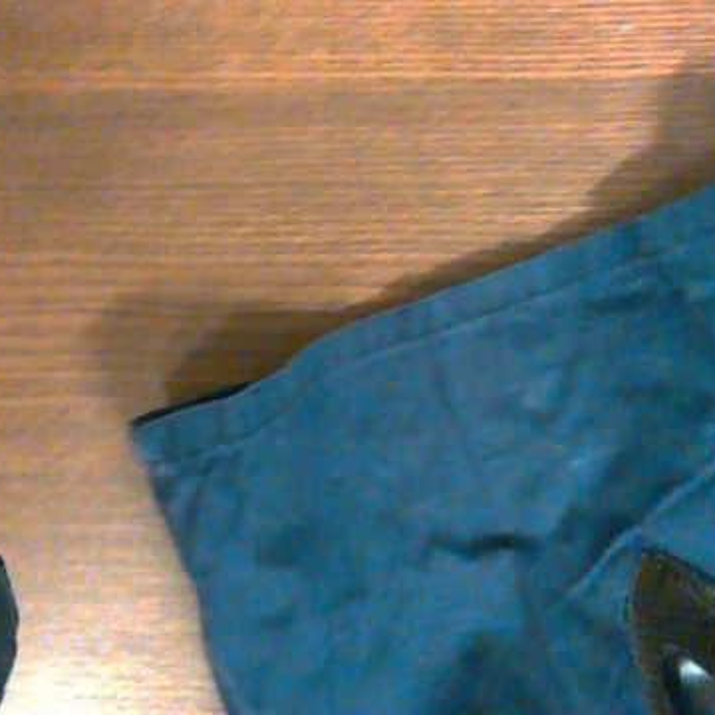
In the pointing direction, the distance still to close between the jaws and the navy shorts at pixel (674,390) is 12cm.
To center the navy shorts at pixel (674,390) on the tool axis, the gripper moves 12cm to the right and 3cm down.
